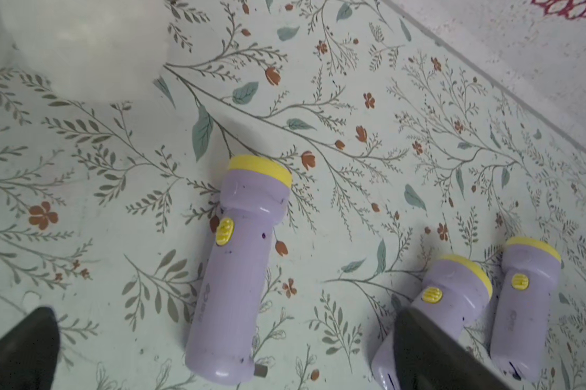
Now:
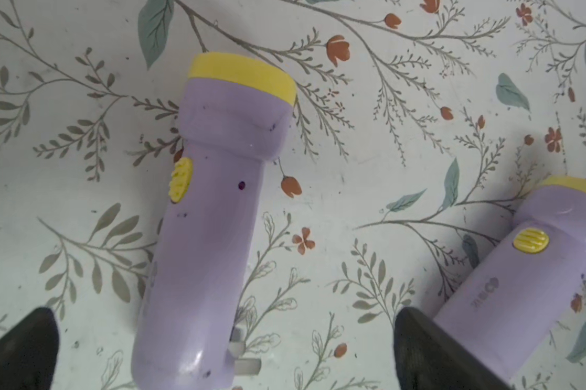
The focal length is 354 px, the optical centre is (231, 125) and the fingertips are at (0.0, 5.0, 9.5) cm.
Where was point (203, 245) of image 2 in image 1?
[242, 271]
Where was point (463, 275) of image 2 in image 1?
[393, 324]
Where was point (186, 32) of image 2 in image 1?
[219, 141]
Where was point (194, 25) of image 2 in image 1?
[224, 137]
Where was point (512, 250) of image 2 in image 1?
[421, 301]
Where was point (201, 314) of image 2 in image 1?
[239, 318]
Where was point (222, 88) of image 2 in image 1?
[254, 176]
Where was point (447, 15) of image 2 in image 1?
[372, 144]
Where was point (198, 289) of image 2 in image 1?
[238, 301]
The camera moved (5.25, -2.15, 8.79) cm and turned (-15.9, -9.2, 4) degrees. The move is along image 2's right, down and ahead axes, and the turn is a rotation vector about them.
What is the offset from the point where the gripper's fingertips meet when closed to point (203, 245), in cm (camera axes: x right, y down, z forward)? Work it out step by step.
Same point in image 1: (242, 271)
Lens distortion: small
Corrected for the turn = (242, 271) rotated by (15.9, 9.2, -4) degrees = (304, 164)
Shift in x = 304 − 203 = 101 px
Pixels from centre = 304 − 231 = 73 px
Depth = (focal length × move right − pixels from centre × move ahead) / shift = (354 × 5.25 − 73 × 8.79) / 101 = (1858.5 − 641.67) / 101 = 1216.83 / 101 = 12.0 cm
Right of the camera ≈ -1.0 cm
Down from the camera ≈ 3.8 cm
Offset = (right, down, depth) − fingertips = (-1.0, 3.8, 12.0) − (0.0, 5.0, 9.5) = (-1.0, -1.2, 2.5) cm
Between the fingers? no
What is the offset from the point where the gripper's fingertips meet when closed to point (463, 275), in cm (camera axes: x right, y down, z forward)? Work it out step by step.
Same point in image 1: (393, 324)
Lens distortion: small, but non-square pixels can throw off triangulation
Estimated depth ≈ 20.2 cm
Right of the camera ≈ 13.3 cm
Down from the camera ≈ 8.0 cm
Offset = (right, down, depth) − fingertips = (13.3, 8.0, 20.2) − (0.0, 5.0, 9.5) = (13.3, 3.0, 10.7) cm
Between the fingers? no
